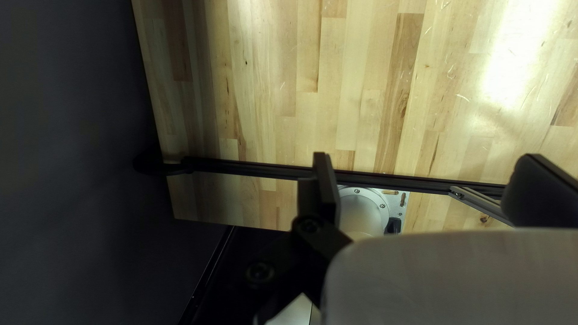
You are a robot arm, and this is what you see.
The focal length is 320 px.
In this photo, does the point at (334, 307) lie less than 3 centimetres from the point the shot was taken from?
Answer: nope
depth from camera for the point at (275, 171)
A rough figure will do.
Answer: About 58 centimetres from the camera.
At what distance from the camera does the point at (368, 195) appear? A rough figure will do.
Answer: About 57 centimetres from the camera.
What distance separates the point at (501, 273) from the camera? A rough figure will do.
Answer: The depth is 7 centimetres.
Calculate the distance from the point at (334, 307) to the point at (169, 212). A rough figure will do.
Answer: Roughly 72 centimetres.
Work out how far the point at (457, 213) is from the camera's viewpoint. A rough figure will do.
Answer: Depth: 58 centimetres.
